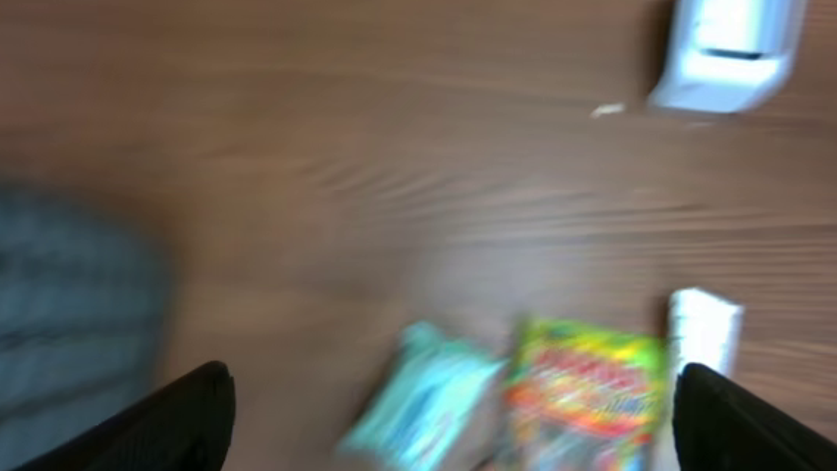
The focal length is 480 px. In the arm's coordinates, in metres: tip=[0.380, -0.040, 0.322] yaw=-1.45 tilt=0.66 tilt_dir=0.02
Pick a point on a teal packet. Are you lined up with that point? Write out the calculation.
Teal packet: pixel (408, 430)
Spot straight below the gripper: (418, 333)
Gap right in the picture ≈ -0.008 m
Gap up in the picture ≈ -0.074 m
Picture right, in the arm's axes = (cos(yaw), sin(yaw)) = (cos(-1.45), sin(-1.45)) = (0.121, -0.993)
Picture up, in the arm's axes = (-sin(yaw), cos(yaw)) = (0.993, 0.121)
Move = gap right × picture right + gap up × picture up = -0.008 × (0.121, -0.993) + (-0.074) × (0.993, 0.121) = (-0.074, -0.001) m
Goal = tip + move = (0.380, -0.040) + (-0.074, -0.001) = (0.306, -0.041) m
Length of the move = √((-0.074)² + (-0.001)²) = 0.074 m
Lined up (within 0.02 m)? 0.074 ≥ 0.02, so no
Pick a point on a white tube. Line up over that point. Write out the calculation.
White tube: pixel (702, 314)
Spot straight below the gripper: (418, 333)
Gap right in the picture ≈ 0.238 m
Gap up in the picture ≈ 0.016 m
Picture right, in the arm's axes = (cos(yaw), sin(yaw)) = (cos(-1.45), sin(-1.45)) = (0.121, -0.993)
Picture up, in the arm's axes = (-sin(yaw), cos(yaw)) = (0.993, 0.121)
Move = gap right × picture right + gap up × picture up = 0.238 × (0.121, -0.993) + 0.016 × (0.993, 0.121) = (0.045, -0.234) m
Goal = tip + move = (0.380, -0.040) + (0.045, -0.234) = (0.425, -0.274) m
Length of the move = √(0.045² + (-0.234)²) = 0.238 m
Lined up before moving (within 0.02 m)? 0.238 ≥ 0.02, so no
